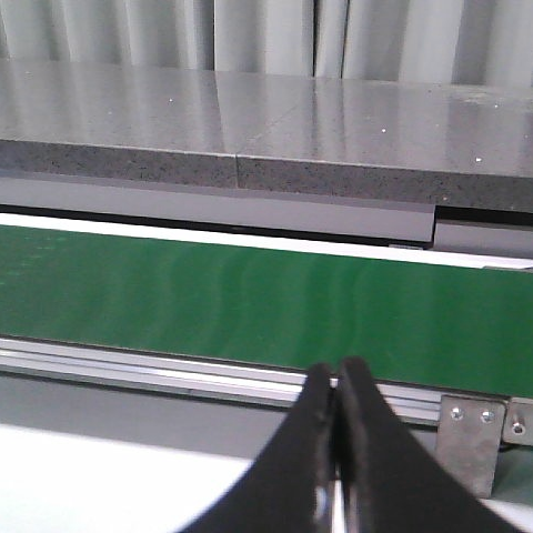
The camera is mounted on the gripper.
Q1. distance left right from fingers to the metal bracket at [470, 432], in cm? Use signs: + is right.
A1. +7.1

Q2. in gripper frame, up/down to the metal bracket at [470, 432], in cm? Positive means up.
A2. -12.5

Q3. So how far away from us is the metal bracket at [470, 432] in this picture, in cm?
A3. 29.9

